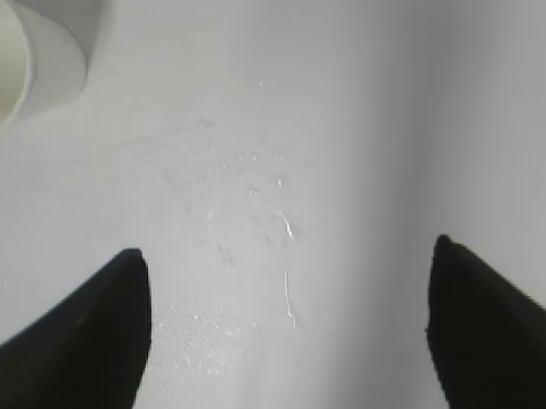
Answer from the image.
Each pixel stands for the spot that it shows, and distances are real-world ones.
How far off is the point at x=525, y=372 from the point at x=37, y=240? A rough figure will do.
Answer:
Roughly 312 mm.
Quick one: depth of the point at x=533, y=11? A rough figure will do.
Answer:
Roughly 300 mm.
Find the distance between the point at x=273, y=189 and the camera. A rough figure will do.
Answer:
Roughly 326 mm.
